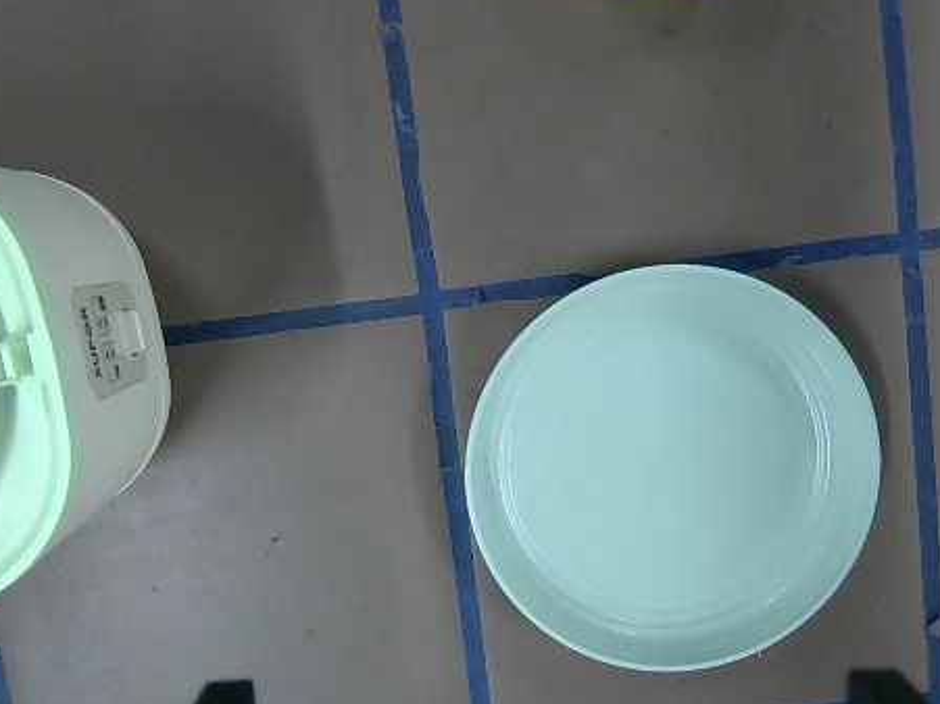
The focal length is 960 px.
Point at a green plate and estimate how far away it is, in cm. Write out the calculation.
Position in the image: (674, 459)
Endpoints: (467, 467), (878, 467)
Span in pixels = 878 - 467 = 411 px
Real span: about 20.1 cm
Depth = focal length * real span / span in pixels = 960 * 20.1 / 411 = 46.9 cm
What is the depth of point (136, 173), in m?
0.47
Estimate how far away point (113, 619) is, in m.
0.49
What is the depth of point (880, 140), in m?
0.47
